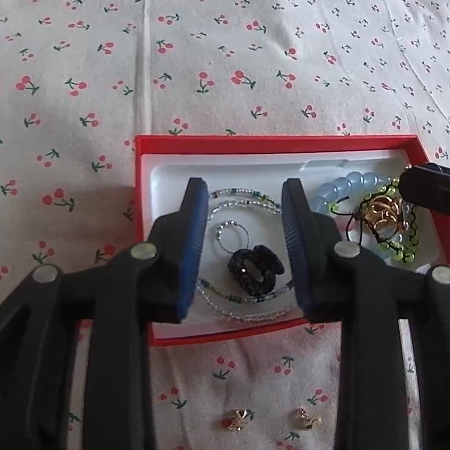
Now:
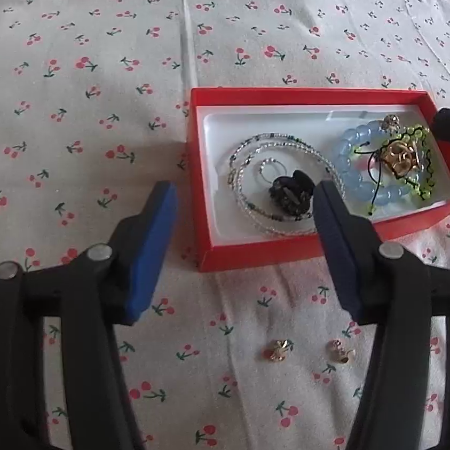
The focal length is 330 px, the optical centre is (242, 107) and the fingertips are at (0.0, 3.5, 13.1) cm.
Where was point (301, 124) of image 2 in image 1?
[269, 175]
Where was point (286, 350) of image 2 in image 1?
[246, 419]
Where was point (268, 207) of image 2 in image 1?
[225, 285]
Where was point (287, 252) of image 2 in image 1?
[247, 331]
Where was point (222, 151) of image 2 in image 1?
[173, 204]
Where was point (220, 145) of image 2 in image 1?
[171, 199]
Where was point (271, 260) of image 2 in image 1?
[229, 335]
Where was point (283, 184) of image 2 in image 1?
[244, 257]
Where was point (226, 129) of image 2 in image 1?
[179, 181]
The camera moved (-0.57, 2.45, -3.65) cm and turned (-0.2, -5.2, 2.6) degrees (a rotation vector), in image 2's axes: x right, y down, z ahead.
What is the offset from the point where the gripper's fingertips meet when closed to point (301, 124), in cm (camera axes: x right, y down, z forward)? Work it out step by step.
Match in image 1: (269, 175)
Lens distortion: small
Without the rotation = (269, 175) rotated by (0.2, 5.2, -2.6) degrees = (303, 173)
Disparity in y = 173 - 124 = 49 px
Pixels from centre = 173 - 107 = 66 px
Depth = (focal length * move down - pixels from centre * move ahead) / disparity = (330 * 2.45 - 66 * (-3.65)) / 49 = (808.5 - (-240.9)) / 49 = 1049.4 / 49 = 21.4 cm
Right of the camera = (x - centre x) * depth / focal length = (301 - 242) * 21.4 / 330 = 3.8 cm
Down from the camera = (y - centre y) * depth / focal length = (124 - 107) * 21.4 / 330 = 1.1 cm
From the fingertips = (right, down, depth) - fingertips = (3.8, 1.1, 21.4) - (0.0, 3.5, 13.1) = (3.8, -2.4, 8.3) cm
Would closing now pinch that exact spot? no
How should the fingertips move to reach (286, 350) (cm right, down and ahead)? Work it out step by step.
Match in image 1: (246, 419)
Lens distortion: too large to triangulate
Estimated depth ~ 14.8 cm
Right of the camera ~ 2.5 cm
Down from the camera ~ 13.7 cm
From the fingertips = (right, down, depth) - fingertips = (2.5, 13.7, 14.8) - (0.0, 3.5, 13.1) = (2.5, 10.2, 1.7) cm
Would closing now pinch that exact spot? no
